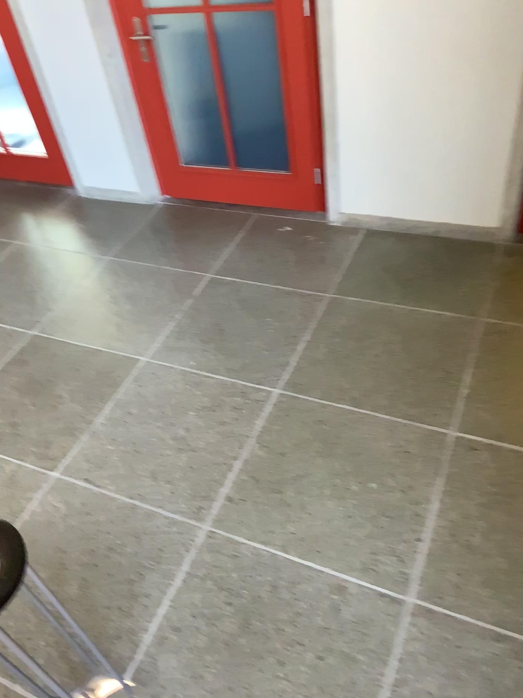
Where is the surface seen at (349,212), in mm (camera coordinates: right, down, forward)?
(499, -777, 3324)

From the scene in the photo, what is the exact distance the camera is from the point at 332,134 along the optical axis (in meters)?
3.05

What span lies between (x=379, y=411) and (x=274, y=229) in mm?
1504

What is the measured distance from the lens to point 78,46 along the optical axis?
3.30 meters

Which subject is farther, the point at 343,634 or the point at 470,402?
the point at 470,402

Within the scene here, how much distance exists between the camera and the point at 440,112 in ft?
9.06

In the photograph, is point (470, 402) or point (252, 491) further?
point (470, 402)

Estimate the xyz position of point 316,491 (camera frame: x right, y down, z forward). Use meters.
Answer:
(0.20, 0.52, 2.15)

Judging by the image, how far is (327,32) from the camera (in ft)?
8.97

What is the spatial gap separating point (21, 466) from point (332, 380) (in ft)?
4.42

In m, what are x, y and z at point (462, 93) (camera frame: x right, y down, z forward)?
(0.92, -1.17, 2.67)

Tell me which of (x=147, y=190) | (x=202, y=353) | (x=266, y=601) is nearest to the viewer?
(x=266, y=601)

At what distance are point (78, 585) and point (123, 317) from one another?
143 centimetres

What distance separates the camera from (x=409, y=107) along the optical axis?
2.80 meters

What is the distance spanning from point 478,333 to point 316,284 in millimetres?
846

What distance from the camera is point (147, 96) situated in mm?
3390

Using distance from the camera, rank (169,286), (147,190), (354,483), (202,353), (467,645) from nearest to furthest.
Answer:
(467,645)
(354,483)
(202,353)
(169,286)
(147,190)

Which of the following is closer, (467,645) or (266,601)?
(467,645)

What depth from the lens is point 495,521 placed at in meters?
1.97

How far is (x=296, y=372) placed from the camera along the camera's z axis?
2590mm

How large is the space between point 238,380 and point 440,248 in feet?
4.40

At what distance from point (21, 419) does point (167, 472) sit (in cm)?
79

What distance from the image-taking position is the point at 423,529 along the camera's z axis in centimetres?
198
